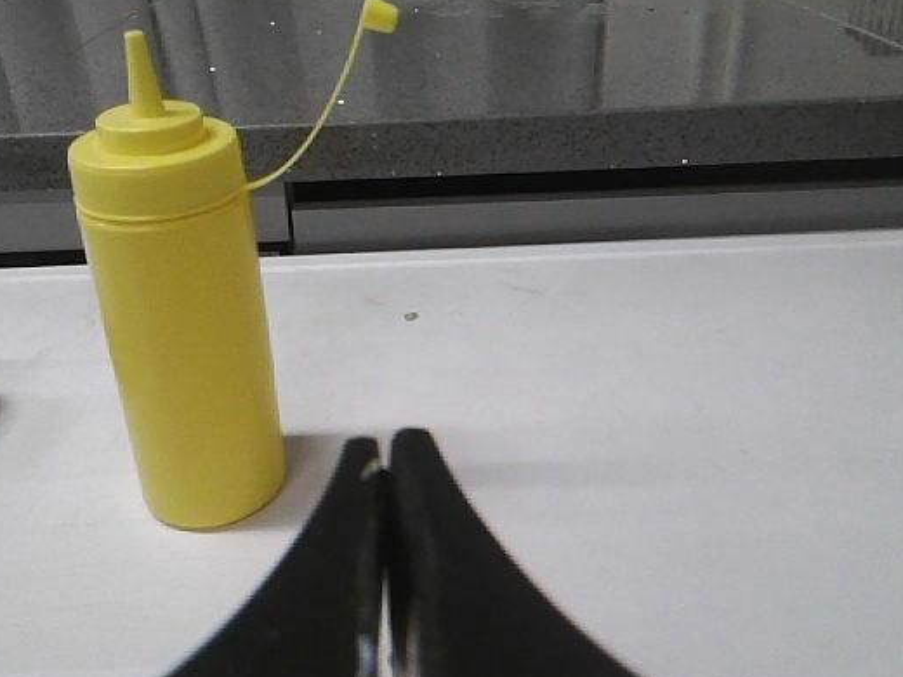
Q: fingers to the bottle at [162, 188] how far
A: 0.203 metres
